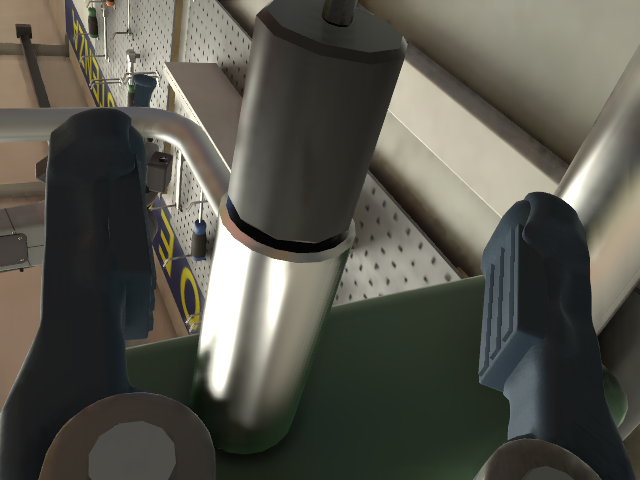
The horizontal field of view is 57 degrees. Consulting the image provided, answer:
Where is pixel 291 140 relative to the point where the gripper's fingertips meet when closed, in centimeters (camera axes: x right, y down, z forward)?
(-0.9, -1.5, 2.4)

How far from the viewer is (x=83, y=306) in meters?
0.08

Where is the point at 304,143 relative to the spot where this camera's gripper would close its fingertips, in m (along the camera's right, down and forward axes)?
(-0.005, -0.015, 0.024)

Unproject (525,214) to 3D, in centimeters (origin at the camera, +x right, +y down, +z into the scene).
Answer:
(4.1, -0.5, 11.6)

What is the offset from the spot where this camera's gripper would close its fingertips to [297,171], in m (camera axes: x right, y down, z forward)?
(-0.007, -0.008, 0.029)

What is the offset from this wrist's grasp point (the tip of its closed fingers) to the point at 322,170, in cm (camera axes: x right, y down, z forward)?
(-0.1, -0.8, 3.0)

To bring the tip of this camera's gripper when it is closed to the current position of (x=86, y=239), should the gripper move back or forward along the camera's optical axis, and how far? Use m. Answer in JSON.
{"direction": "back", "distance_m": 0.035}

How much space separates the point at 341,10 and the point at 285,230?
0.06 meters

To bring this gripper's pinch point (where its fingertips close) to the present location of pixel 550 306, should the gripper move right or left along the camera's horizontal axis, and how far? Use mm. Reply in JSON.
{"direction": "right", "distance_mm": 38}

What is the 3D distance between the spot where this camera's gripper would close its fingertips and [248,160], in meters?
0.04

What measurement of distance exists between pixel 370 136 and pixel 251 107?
32mm

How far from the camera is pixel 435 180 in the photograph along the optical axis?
0.63 metres

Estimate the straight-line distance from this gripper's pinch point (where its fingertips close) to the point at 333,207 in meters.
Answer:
0.04

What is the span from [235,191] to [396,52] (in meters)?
0.06

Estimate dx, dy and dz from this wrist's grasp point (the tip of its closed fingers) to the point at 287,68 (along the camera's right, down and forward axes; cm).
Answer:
(-0.9, -3.1, 1.5)

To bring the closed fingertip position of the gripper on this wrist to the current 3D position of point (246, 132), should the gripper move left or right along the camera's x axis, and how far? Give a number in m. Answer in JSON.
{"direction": "left", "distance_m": 0.021}

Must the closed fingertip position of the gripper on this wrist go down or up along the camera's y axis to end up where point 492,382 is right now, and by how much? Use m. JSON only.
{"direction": "down", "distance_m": 0.035}

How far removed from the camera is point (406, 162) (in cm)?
66.8

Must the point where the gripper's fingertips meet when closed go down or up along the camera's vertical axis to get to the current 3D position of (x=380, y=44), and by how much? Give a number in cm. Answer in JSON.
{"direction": "up", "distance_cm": 3.8}

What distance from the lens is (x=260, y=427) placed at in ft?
0.72
